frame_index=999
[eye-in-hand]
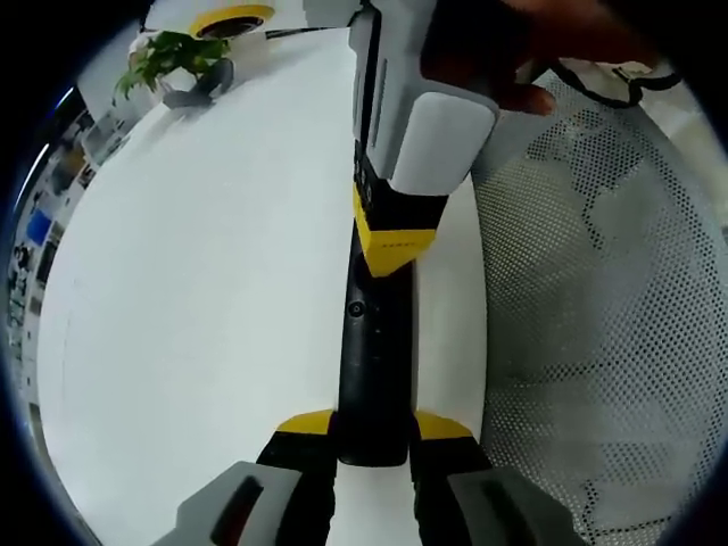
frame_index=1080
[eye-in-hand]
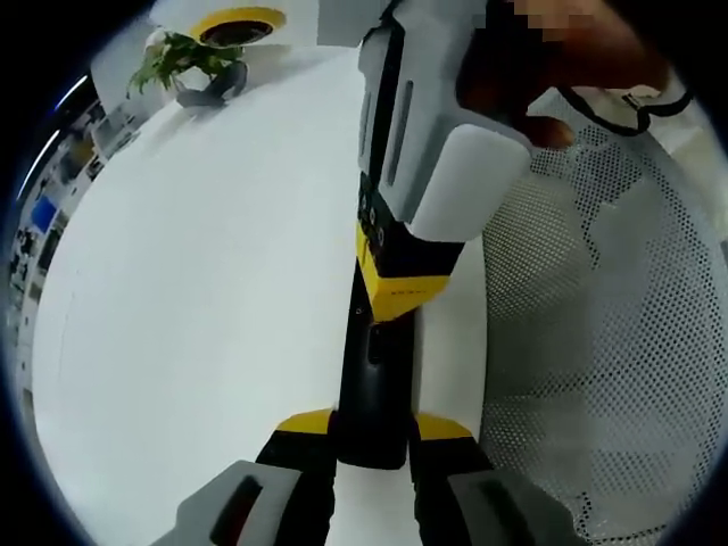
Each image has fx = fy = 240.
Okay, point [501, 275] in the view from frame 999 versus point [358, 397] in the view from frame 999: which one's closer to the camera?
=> point [358, 397] in the view from frame 999
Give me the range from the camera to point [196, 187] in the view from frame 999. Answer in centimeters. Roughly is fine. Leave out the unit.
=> 19
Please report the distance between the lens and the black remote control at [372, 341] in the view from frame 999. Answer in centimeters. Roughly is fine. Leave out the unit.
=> 13
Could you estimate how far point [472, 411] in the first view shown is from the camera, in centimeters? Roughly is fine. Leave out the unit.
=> 13
